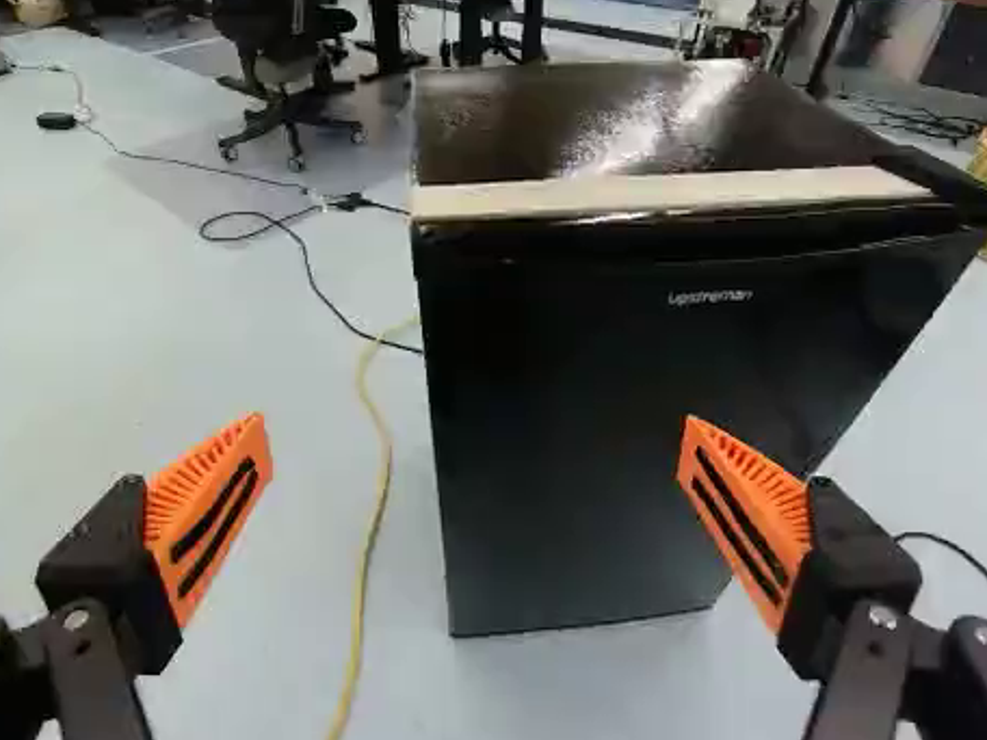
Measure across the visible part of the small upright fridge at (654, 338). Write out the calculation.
True span: about 44.9 cm
Edge pixels: (427, 356), (932, 317)
Span in pixels = sqrt((932 - 427)^2 + (356 - 317)^2) = 507 px
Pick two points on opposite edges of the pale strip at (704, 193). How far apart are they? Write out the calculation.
True span: about 41.0 cm
Edge pixels: (409, 204), (920, 186)
Span in pixels = sqrt((920 - 409)^2 + (204 - 186)^2) = 511 px
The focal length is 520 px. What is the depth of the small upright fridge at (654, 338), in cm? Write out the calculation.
Depth = focal length * true span / span in pixels = 520 * 44.9 / 507 = 46.1 cm
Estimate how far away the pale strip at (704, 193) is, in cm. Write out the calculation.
Depth = focal length * true span / span in pixels = 520 * 41.0 / 511 = 41.7 cm
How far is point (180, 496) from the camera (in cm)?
13.5
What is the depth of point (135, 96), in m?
2.972
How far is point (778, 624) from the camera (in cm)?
12.2
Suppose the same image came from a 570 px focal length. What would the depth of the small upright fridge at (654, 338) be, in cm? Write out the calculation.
Depth = focal length * true span / span in pixels = 570 * 44.9 / 507 = 50.5 cm
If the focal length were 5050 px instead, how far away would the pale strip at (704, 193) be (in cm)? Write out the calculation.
Depth = focal length * true span / span in pixels = 5050 * 41.0 / 511 = 405.2 cm
